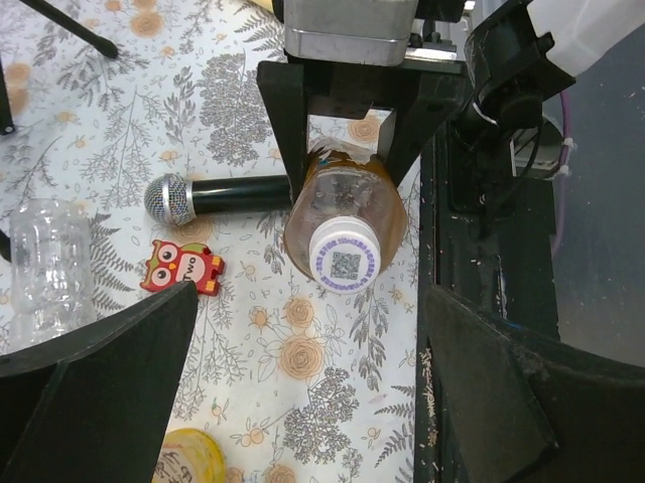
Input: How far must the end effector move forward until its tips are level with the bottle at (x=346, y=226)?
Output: 2.7 centimetres
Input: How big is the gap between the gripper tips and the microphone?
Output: 25.6 centimetres
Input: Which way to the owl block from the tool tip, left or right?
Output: Left
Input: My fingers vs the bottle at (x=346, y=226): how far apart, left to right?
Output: 1.4 centimetres right
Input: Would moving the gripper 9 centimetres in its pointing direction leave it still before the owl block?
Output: Yes
